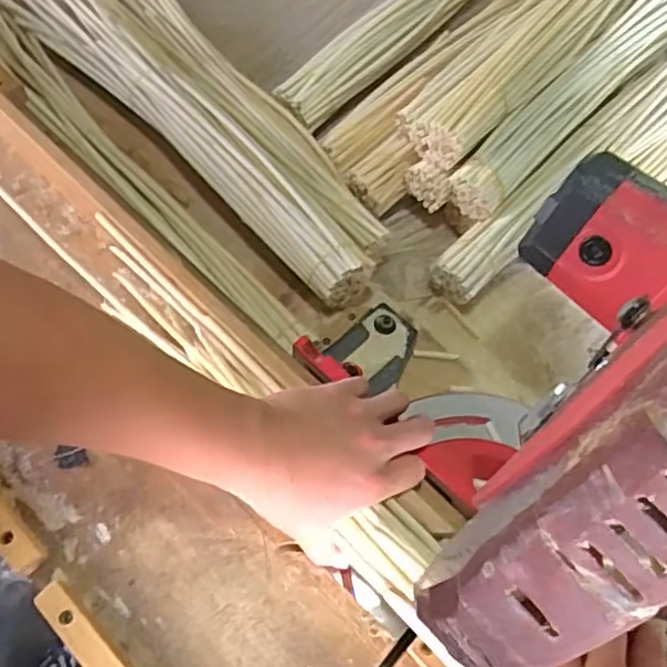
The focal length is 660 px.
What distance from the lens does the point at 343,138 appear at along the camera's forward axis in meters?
0.74

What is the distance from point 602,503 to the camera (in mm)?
200

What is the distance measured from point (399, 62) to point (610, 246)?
48.1 centimetres

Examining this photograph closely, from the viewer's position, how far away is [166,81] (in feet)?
2.33

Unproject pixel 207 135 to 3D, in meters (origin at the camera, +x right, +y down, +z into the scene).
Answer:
(-0.131, -0.206, 0.682)

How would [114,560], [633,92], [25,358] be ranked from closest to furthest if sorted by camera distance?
1. [25,358]
2. [114,560]
3. [633,92]

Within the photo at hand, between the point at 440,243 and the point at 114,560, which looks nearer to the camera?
the point at 114,560

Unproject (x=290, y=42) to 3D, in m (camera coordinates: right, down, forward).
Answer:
(-0.055, -0.375, 0.848)

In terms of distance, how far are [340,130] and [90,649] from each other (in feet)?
1.87

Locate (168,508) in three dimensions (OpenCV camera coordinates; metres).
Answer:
(-0.122, 0.130, 0.487)

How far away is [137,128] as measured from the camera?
0.75 meters

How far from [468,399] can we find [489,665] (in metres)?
0.32

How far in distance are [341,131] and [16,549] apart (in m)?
0.53

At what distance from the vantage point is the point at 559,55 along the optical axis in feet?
2.33

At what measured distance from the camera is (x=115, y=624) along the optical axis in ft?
1.49

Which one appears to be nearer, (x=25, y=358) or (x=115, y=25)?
(x=25, y=358)

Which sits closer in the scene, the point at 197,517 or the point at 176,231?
the point at 197,517

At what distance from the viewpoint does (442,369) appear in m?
0.66

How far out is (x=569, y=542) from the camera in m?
0.21

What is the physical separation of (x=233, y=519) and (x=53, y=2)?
652 mm

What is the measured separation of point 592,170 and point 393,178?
29.1cm

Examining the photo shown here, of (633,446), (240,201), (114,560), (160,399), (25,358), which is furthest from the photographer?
(240,201)

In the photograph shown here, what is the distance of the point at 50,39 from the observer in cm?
76.4
